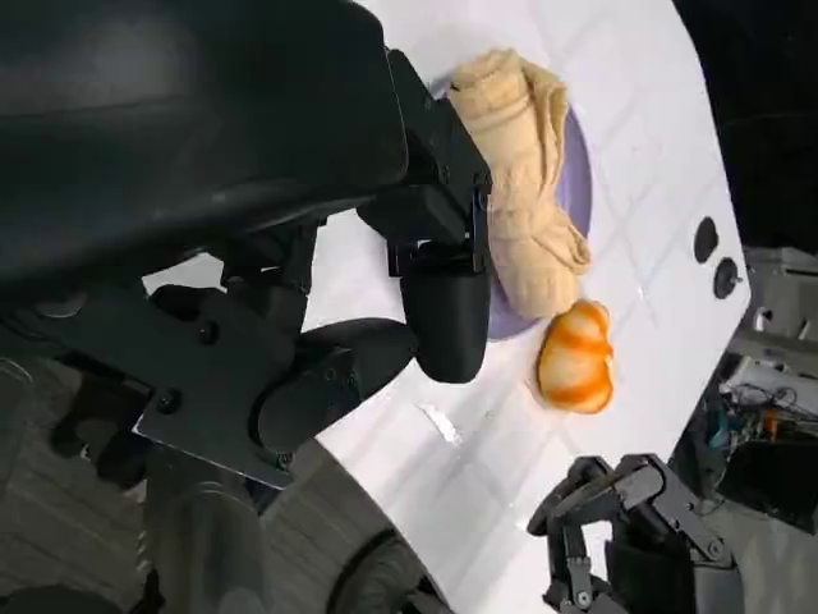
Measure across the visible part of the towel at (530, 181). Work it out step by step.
True span ≈ 18.3 cm
Edges: (496, 51), (565, 312)
Apparent span = √((565 − 496)² + (312 − 51)²) = 270 px
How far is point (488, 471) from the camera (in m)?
0.432
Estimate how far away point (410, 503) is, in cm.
38.3
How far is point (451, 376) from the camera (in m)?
0.157
